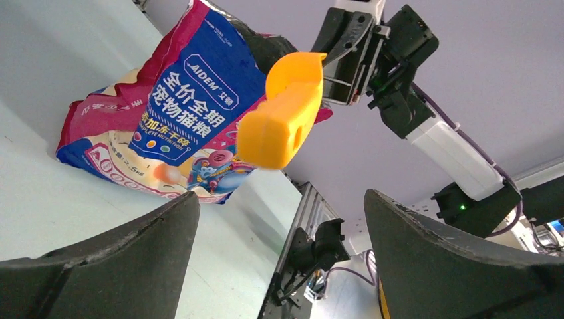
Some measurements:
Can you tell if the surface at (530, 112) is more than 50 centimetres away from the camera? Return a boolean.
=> true
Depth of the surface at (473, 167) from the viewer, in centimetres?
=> 44.1 centimetres
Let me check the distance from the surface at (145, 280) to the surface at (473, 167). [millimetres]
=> 488 millimetres
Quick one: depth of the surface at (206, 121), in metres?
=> 0.335 metres
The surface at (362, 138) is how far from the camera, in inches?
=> 32.8 inches
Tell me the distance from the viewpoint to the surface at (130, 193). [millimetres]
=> 458 millimetres
